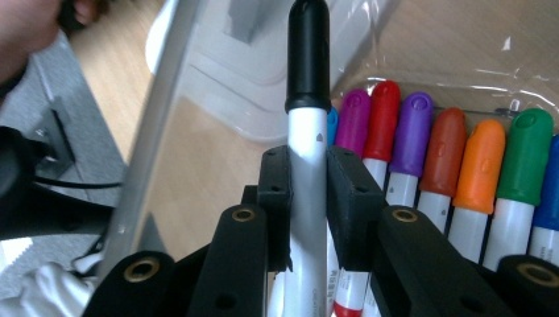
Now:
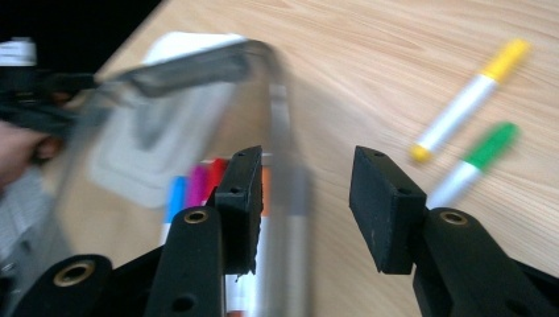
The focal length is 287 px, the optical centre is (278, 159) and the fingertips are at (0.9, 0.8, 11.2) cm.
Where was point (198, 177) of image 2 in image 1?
[355, 112]
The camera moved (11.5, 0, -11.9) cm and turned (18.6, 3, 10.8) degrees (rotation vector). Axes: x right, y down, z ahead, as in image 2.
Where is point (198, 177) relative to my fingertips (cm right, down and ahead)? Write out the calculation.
Match in image 1: (355, 112)
Lens distortion: small
Corrected for the turn = (355, 112) rotated by (-18.6, -3, -10.8) degrees = (337, 193)
Shift in x = 337 - 198 = 139 px
Pixels from centre = 337 - 278 = 59 px
Depth = (focal length × move right - pixels from centre × move ahead) / shift = (287 × 11.5 - 59 × (-11.9)) / 139 = (3300.5 - (-702.1)) / 139 = 4002.6 / 139 = 28.8 cm
Right of the camera = (x - centre x) × depth / focal length = (198 - 278) × 28.8 / 287 = -8.0 cm
Down from the camera = (y - centre y) × depth / focal length = (177 - 159) × 28.8 / 287 = 1.8 cm
Offset = (right, down, depth) - fingertips = (-8.0, 1.8, 28.8) - (0.9, 0.8, 11.2) = (-8.9, 1.0, 17.6) cm
Would closing now pinch that exact spot? no
